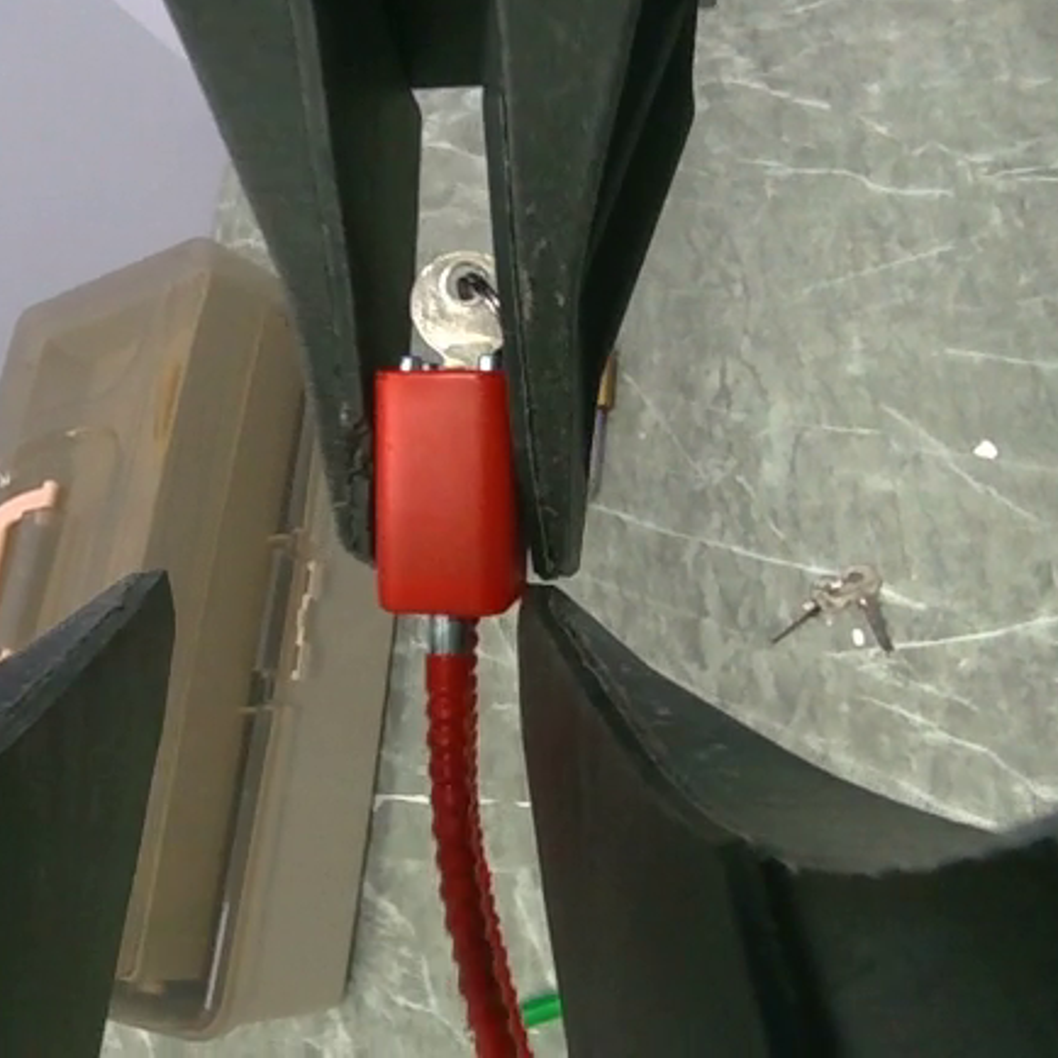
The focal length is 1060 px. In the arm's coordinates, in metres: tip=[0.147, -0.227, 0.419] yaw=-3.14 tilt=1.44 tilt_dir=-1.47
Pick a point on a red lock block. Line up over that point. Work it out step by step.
Red lock block: at (444, 486)
Going straight down, the gripper lands at: (988, 916)
Error right in the picture ≈ 0.026 m, after correcting for the viewing angle (in raw pixels, the point is left of the landing spot)
Error up in the picture ≈ 0.005 m
Picture right, in the arm's axes = (cos(yaw), sin(yaw)) = (cos(-3.14), sin(-3.14)) = (-1.000, -0.002)
Picture up, in the arm's axes = (-sin(yaw), cos(yaw)) = (0.002, -1.000)
Move = error right × picture right + error up × picture up = 0.026 × (-1.000, -0.002) + 0.005 × (0.002, -1.000) = (-0.026, -0.005) m
Target = tip + move = (0.147, -0.227) + (-0.026, -0.005) = (0.121, -0.232) m
Distance to move = √((-0.026)² + (-0.005)²) = 0.026 m
Lined up before moving (within 0.02 m)? 0.026 ≥ 0.02, so no
